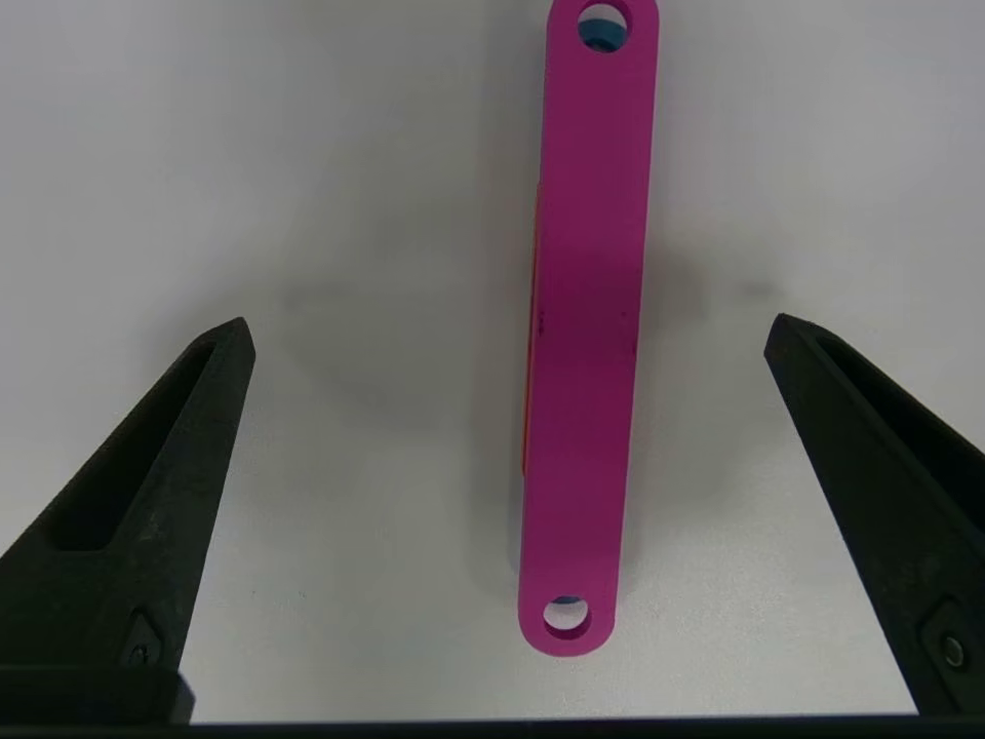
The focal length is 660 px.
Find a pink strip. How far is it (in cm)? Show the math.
Position in the image: (591, 214)
Endpoints: (531, 323), (638, 329)
Apparent size = √((638 - 531)² + (329 - 323)²) = 107 px
Actual size ≈ 2.0 cm
Distance = focal length × actual size / apparent size = 660 × 2.0 / 107 = 12.3 cm
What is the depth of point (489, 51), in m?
0.133
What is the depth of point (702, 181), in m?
0.136
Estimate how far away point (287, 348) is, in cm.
14.1
